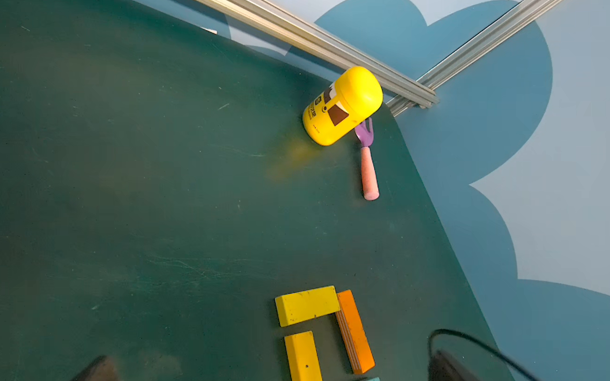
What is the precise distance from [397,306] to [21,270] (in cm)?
45.3

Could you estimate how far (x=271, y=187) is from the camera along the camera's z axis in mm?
394

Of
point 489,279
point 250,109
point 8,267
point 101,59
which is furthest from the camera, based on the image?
point 489,279

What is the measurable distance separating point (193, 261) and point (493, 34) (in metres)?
0.708

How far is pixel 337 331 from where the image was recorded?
387 millimetres

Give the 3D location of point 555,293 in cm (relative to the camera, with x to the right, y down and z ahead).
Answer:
(46.5, 17.8, 64.8)

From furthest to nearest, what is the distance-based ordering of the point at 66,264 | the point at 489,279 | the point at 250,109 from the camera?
the point at 489,279 > the point at 250,109 > the point at 66,264

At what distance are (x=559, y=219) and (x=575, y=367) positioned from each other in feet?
0.820

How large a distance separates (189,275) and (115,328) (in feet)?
0.229

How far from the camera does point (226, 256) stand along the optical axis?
314mm

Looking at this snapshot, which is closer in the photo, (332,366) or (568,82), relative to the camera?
(332,366)

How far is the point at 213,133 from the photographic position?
36.1cm

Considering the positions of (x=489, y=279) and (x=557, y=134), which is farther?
(x=489, y=279)

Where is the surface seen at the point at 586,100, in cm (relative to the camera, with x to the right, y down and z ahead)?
(50.2, -15.5, 61.3)

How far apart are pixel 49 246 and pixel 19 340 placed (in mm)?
58

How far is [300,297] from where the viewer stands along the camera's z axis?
1.135ft

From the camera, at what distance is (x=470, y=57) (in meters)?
0.693

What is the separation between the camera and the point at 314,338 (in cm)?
35.8

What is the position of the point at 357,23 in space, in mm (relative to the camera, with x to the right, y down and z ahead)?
(87, -268, 533)

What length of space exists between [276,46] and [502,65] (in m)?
0.486

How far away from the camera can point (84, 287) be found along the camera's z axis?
219 mm

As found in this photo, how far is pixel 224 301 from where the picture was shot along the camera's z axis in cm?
29.5

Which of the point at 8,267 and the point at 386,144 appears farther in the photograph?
the point at 386,144
